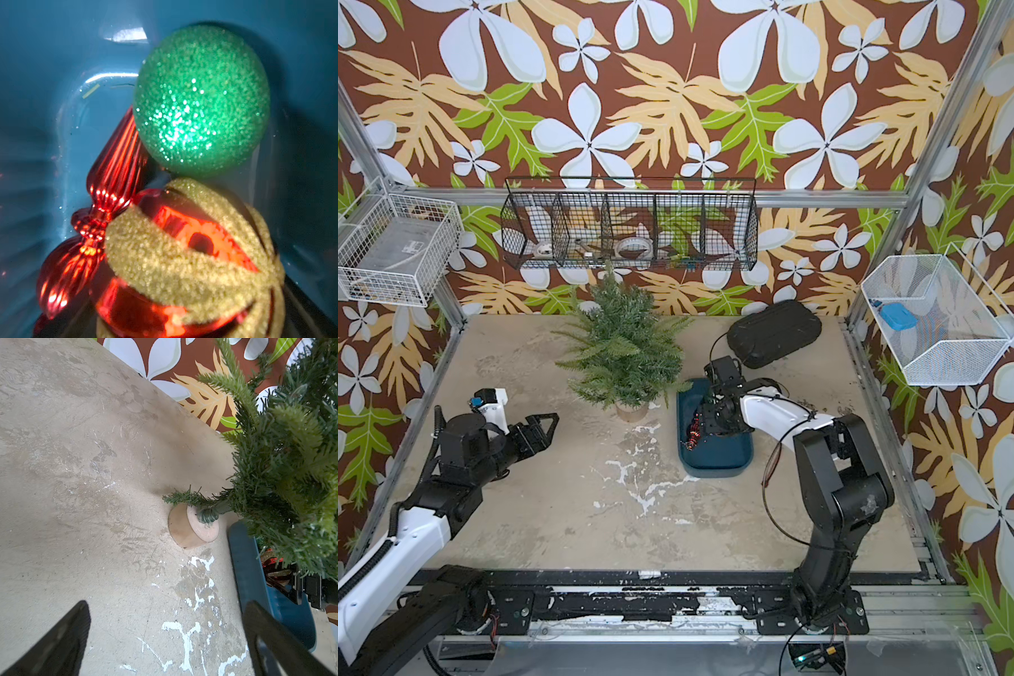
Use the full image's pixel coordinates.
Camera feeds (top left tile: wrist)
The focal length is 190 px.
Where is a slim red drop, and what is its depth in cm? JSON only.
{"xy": [112, 181], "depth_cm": 9.5}
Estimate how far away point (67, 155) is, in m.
0.12
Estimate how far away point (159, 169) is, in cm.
11.3
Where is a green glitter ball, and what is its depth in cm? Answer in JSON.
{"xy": [201, 99], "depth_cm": 7.1}
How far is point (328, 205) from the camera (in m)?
0.08
